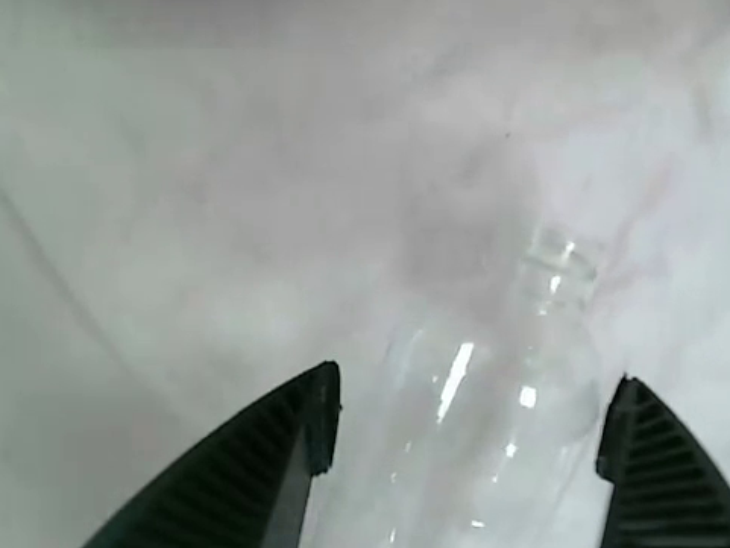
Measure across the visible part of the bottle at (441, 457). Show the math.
Actual span ~ 4.6 cm
Edge pixels: (370, 430), (557, 502)
Apparent span = sqrt((557 - 370)**2 + (502 - 430)**2) = 200 px
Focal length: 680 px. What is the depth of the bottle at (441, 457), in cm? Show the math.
Depth = focal length * actual span / apparent span = 680 * 4.6 / 200 = 15.6 cm
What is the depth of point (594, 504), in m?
0.16
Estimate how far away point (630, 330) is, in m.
0.15
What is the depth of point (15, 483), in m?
0.17
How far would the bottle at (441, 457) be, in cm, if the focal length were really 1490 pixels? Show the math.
Depth = focal length * actual span / apparent span = 1490 * 4.6 / 200 = 34.3 cm
